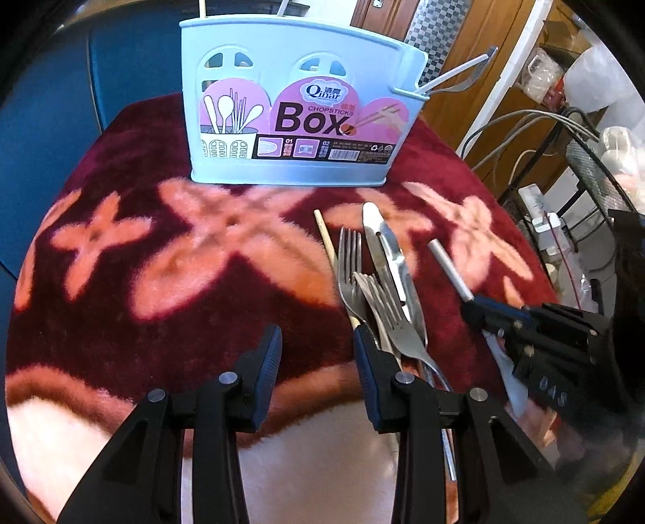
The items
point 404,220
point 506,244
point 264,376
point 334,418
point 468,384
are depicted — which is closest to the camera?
point 264,376

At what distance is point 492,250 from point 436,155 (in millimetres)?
183

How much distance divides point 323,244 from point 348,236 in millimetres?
20

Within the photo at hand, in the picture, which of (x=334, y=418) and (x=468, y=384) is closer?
(x=334, y=418)

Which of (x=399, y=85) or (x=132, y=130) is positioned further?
(x=132, y=130)

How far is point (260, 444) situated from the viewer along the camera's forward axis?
0.096 m

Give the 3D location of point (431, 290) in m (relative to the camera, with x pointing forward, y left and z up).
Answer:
(0.168, -0.080, -0.015)

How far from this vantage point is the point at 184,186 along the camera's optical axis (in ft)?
0.579

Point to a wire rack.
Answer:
(585,169)

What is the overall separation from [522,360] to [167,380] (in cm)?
18.7

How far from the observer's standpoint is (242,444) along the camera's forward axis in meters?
0.094

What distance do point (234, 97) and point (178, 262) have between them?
0.114 m

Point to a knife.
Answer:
[387, 250]

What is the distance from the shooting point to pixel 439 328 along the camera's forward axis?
0.152 metres

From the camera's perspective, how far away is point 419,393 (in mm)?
67

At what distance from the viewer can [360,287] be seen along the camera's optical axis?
14.9 centimetres

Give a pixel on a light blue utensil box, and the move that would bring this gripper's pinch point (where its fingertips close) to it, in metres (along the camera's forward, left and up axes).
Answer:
[298,121], offset (0.024, 0.016, 0.140)

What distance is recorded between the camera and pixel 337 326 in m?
0.138

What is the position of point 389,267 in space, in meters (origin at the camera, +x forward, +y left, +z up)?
(0.163, -0.046, 0.001)

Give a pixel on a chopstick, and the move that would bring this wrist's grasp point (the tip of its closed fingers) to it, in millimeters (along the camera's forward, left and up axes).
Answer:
(329, 246), offset (35, -5, 50)

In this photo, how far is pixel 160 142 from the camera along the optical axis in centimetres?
20.8
